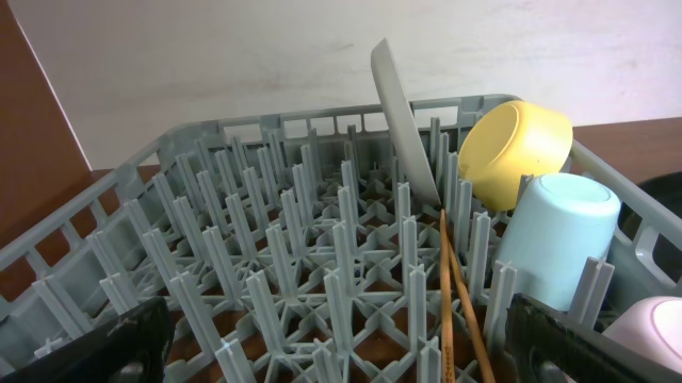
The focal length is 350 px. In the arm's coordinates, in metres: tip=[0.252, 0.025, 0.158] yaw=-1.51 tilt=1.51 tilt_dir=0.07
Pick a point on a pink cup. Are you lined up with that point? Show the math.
Pink cup: pixel (659, 332)
Where the gripper would land if it went straight down: below the image
Error right in the image: about 0.129 m
Error up in the image: about 0.031 m
Image right, in the arm's axes = (cos(yaw), sin(yaw)) = (cos(-1.51), sin(-1.51)) = (0.061, -0.998)
Image up, in the arm's axes = (-sin(yaw), cos(yaw)) = (0.998, 0.061)
Move = error right * image right + error up * image up = 0.129 * (0.061, -0.998) + 0.031 * (0.998, 0.061) = (0.039, -0.127) m
Goal = tip + move = (0.252, 0.025) + (0.039, -0.127) = (0.291, -0.102) m
Distance to move = sqrt(0.039^2 + (-0.127)^2) = 0.133 m
Lined up (within 0.02 m)? 0.133 >= 0.02, so no
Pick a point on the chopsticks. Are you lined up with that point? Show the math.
Chopsticks: pixel (448, 318)
Where the gripper would land if it went straight down: below the image
Error right in the image: about 0.065 m
Error up in the image: about 0.111 m
Image right, in the arm's axes = (cos(yaw), sin(yaw)) = (cos(-1.51), sin(-1.51)) = (0.061, -0.998)
Image up, in the arm's axes = (-sin(yaw), cos(yaw)) = (0.998, 0.061)
Move = error right * image right + error up * image up = 0.065 * (0.061, -0.998) + 0.111 * (0.998, 0.061) = (0.115, -0.058) m
Goal = tip + move = (0.252, 0.025) + (0.115, -0.058) = (0.367, -0.033) m
Distance to move = sqrt(0.115^2 + (-0.058)^2) = 0.129 m
Lined up (within 0.02 m)? 0.129 >= 0.02, so no
